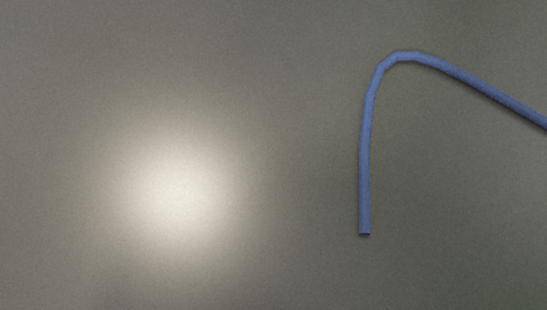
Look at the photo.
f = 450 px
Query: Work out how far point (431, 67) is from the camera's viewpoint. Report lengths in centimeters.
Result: Approx. 18.5 cm.
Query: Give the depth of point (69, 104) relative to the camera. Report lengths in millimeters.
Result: Approx. 168 mm.
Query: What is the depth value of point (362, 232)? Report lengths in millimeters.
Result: Approx. 153 mm.
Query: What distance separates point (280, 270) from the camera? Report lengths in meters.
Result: Approx. 0.150 m.
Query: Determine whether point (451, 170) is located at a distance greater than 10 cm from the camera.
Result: Yes.
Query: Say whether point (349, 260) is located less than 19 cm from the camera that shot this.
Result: Yes.
